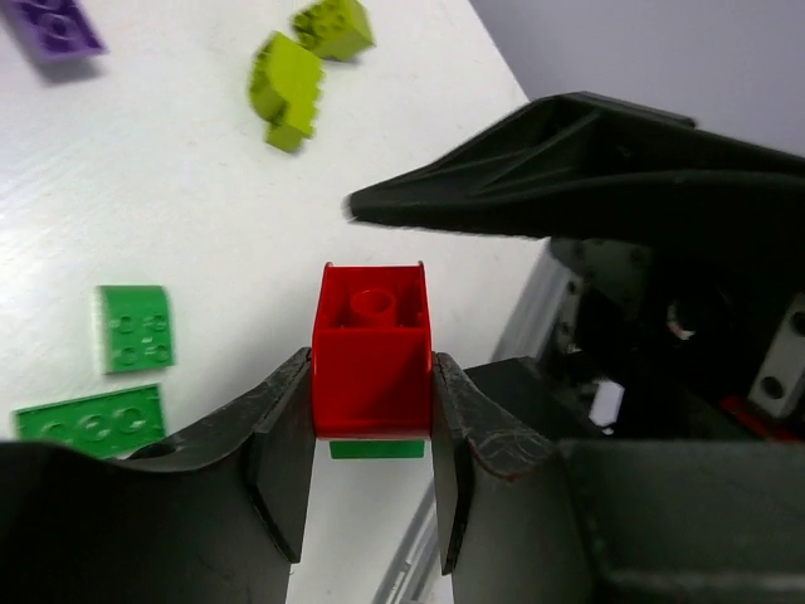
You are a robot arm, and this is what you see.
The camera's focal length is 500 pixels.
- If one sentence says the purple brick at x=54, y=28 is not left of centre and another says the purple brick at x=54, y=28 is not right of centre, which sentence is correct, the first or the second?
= the second
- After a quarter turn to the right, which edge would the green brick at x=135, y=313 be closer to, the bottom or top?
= top
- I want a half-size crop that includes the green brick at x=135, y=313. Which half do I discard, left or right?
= right
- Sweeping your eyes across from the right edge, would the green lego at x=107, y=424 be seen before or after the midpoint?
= after
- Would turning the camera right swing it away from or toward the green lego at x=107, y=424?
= away from
